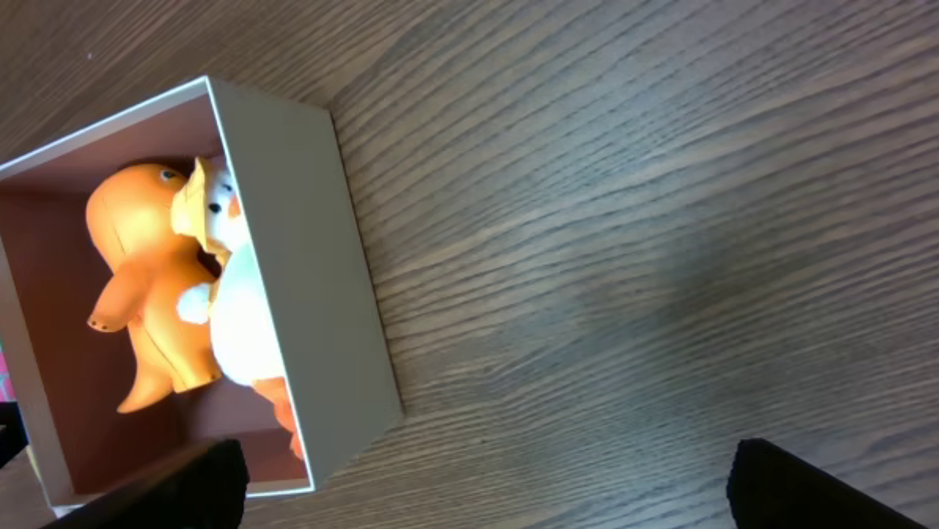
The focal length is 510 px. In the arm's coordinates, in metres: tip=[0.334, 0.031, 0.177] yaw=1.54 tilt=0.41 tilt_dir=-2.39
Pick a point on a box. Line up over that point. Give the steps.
Box: pixel (46, 274)
Spot straight below the gripper: (584, 300)
Gap right in the image ≈ -0.316 m
Gap up in the image ≈ 0.007 m
Image right, in the arm's axes = (cos(yaw), sin(yaw)) = (cos(1.54), sin(1.54)) = (0.031, 1.000)
Image up, in the arm's axes = (-sin(yaw), cos(yaw)) = (-1.000, 0.031)
Move = gap right · image right + gap up · image up = -0.316 · (0.031, 1.000) + 0.007 · (-1.000, 0.031) = (-0.017, -0.316) m
New position = tip + move = (0.334, 0.031) + (-0.017, -0.316) = (0.317, -0.285) m
Length of the move = √((-0.017)² + (-0.316)²) = 0.316 m
Already lined up (within 0.02 m)? 0.316 ≥ 0.02, so no
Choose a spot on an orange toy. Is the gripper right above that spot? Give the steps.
Orange toy: pixel (150, 258)
Spot straight below the gripper: (584, 300)
Gap right in the image ≈ -0.242 m
Gap up in the image ≈ 0.019 m
Image right, in the arm's axes = (cos(yaw), sin(yaw)) = (cos(1.54), sin(1.54)) = (0.031, 1.000)
Image up, in the arm's axes = (-sin(yaw), cos(yaw)) = (-1.000, 0.031)
Move = gap right · image right + gap up · image up = -0.242 · (0.031, 1.000) + 0.019 · (-1.000, 0.031) = (-0.027, -0.241) m
New position = tip + move = (0.334, 0.031) + (-0.027, -0.241) = (0.307, -0.210) m
Length of the move = √((-0.027)² + (-0.241)²) = 0.243 m
Lined up (within 0.02 m)? 0.243 ≥ 0.02, so no
